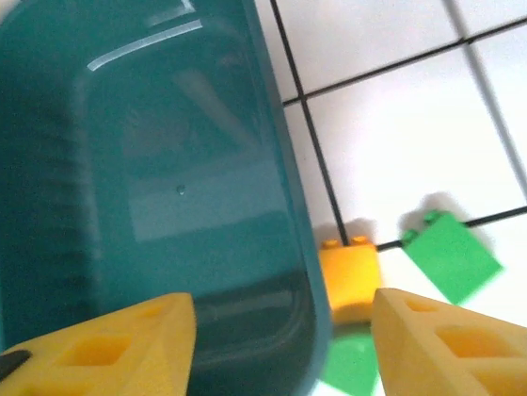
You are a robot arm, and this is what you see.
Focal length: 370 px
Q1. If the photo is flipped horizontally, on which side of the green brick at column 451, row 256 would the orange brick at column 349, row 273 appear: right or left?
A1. right

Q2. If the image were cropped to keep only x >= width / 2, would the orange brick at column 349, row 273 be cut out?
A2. no

